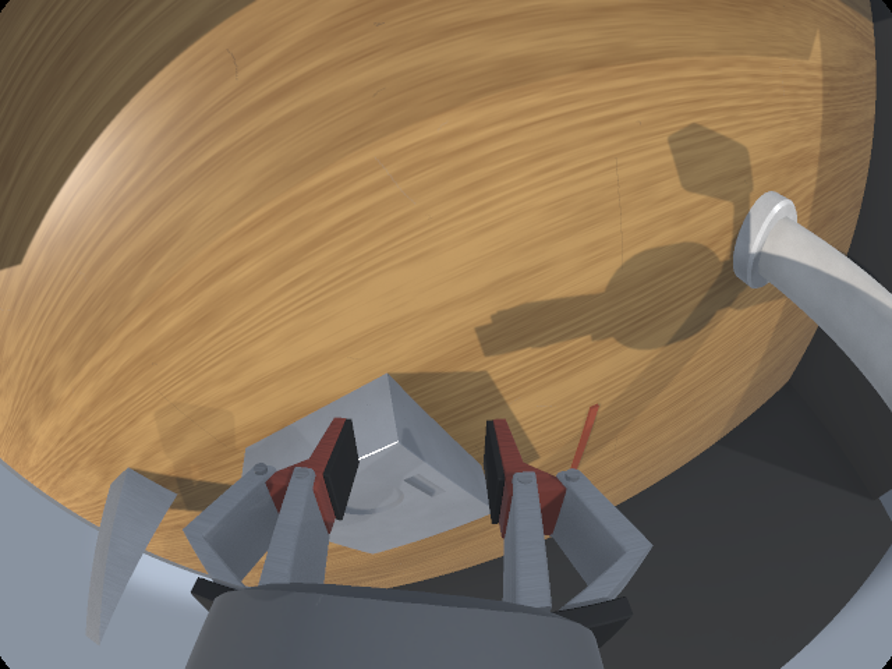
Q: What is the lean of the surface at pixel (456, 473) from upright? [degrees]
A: About 1 deg.
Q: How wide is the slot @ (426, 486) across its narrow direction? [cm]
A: About 1.1 cm.
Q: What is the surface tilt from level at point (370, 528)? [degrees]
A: About 0 deg.
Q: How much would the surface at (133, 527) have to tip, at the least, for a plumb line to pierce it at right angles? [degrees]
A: About 90 deg.
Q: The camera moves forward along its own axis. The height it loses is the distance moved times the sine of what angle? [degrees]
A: About 49 deg.
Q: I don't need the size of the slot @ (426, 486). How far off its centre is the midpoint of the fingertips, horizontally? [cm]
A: About 8.5 cm.
